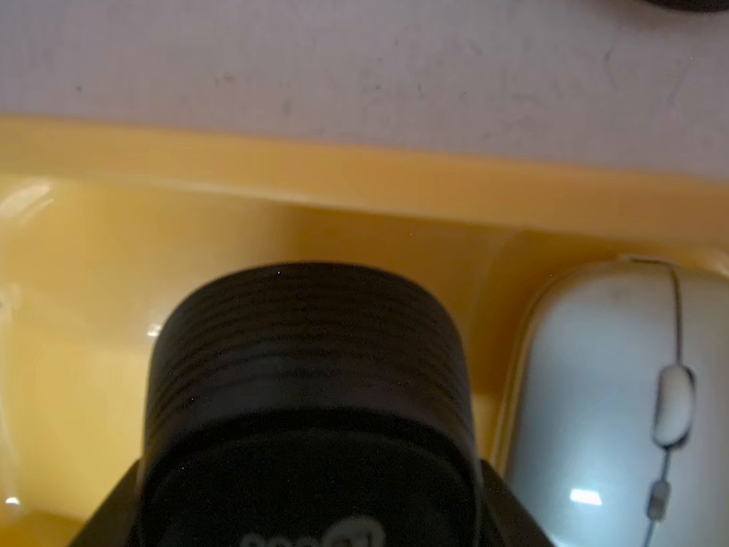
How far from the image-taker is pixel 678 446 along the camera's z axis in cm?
10.4

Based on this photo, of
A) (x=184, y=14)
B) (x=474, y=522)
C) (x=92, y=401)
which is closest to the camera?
(x=474, y=522)

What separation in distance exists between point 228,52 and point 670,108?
0.332 feet

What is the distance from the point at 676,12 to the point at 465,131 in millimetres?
48

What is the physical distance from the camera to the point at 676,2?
88mm

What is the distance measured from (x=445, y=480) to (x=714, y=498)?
0.07m

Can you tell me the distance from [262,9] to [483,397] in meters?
0.11

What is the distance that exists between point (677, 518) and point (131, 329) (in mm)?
140

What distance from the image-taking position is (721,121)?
104 millimetres

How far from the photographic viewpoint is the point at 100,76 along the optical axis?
0.10m

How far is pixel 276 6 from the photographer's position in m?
0.10

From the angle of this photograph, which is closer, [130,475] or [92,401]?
[130,475]

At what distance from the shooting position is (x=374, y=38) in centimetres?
9.9

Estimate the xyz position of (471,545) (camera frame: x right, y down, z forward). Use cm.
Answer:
(1.6, 3.9, 7.5)

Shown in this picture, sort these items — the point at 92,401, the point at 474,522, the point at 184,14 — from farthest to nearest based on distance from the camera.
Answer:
the point at 92,401, the point at 184,14, the point at 474,522

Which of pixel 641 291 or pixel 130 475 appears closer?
pixel 130 475

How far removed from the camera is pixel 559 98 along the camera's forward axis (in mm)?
103

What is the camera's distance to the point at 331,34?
9.9 centimetres

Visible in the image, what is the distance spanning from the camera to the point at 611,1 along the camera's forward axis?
0.10 metres

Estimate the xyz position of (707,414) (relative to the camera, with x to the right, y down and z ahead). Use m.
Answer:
(0.070, 0.026, 0.103)

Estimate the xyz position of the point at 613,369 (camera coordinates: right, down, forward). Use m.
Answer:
(0.052, 0.018, 0.102)

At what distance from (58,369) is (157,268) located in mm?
48
